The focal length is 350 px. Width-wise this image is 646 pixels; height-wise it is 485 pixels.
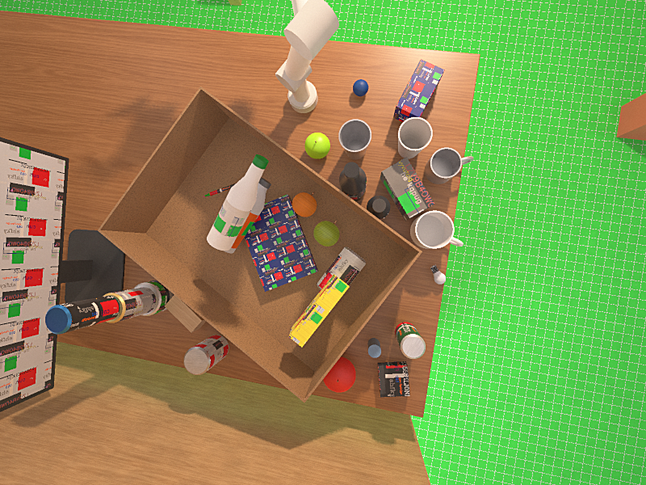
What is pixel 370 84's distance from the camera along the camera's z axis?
89.6 cm

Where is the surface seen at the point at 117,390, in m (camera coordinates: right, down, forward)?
(-0.556, 0.401, 0.939)

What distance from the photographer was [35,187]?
0.771m

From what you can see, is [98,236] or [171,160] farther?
[98,236]

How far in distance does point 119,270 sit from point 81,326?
325 millimetres

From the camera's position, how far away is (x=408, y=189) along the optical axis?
2.649ft

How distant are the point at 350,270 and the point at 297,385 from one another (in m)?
0.284

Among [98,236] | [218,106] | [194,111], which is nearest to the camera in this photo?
[194,111]

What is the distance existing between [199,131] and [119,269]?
1.449ft

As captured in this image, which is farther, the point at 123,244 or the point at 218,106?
the point at 218,106

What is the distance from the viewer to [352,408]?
3.449 ft

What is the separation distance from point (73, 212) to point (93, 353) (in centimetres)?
48.8

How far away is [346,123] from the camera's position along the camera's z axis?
0.788 metres

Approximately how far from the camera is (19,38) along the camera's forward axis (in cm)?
101.1

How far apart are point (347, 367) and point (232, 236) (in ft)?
1.347

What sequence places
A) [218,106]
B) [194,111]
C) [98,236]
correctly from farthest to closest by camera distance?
[98,236] → [218,106] → [194,111]

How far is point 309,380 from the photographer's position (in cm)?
83.0

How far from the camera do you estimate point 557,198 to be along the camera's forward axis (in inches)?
61.10

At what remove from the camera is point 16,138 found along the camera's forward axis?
1.006 metres

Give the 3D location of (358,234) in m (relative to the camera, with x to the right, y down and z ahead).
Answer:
(0.090, -0.020, 0.889)

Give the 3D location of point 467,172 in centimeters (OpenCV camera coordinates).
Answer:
(66.3, -32.1, 159.7)

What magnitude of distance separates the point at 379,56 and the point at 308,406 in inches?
38.88
